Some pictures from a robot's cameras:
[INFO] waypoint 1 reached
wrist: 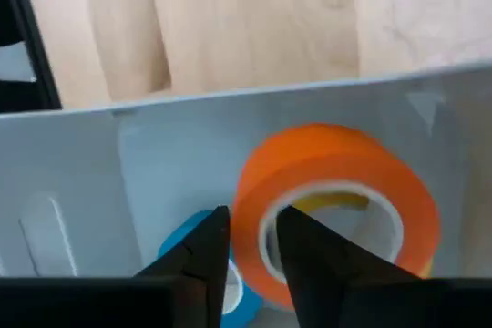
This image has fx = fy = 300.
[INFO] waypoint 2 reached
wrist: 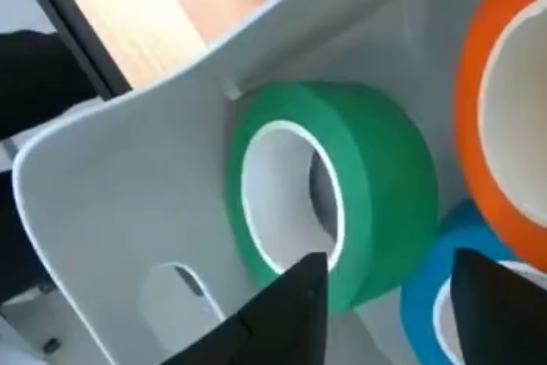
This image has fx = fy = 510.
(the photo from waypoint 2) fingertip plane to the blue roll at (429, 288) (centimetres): 3
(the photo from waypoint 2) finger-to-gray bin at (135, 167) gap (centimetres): 7
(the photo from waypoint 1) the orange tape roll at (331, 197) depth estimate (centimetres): 10
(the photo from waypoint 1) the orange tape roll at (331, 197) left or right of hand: right
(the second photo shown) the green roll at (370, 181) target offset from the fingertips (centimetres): 0 left / 1 up / 2 forward
